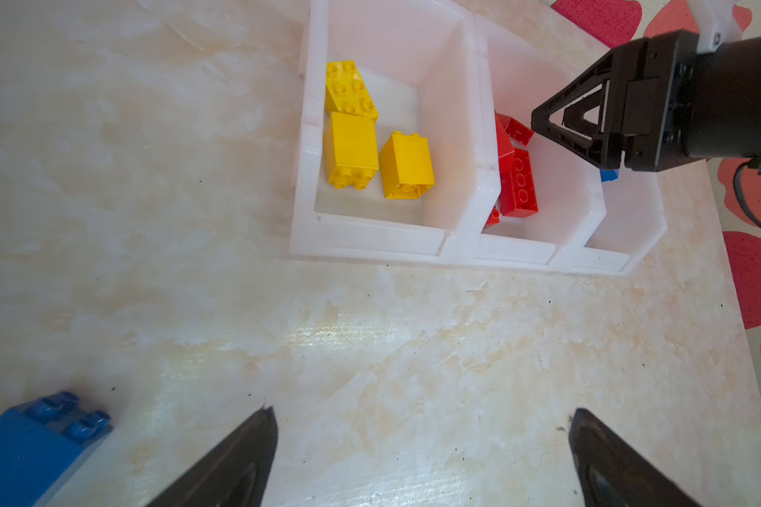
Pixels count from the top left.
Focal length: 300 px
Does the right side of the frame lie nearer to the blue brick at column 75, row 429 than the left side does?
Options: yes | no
no

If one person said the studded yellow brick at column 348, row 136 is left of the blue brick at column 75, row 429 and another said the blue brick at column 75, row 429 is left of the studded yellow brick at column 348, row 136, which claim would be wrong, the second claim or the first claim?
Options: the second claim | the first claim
the first claim

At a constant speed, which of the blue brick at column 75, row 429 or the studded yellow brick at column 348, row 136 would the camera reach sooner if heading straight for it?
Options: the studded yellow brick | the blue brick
the blue brick

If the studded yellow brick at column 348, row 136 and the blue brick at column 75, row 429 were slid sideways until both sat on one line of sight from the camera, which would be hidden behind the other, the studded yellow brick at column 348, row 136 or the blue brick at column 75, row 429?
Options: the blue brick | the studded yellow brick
the studded yellow brick

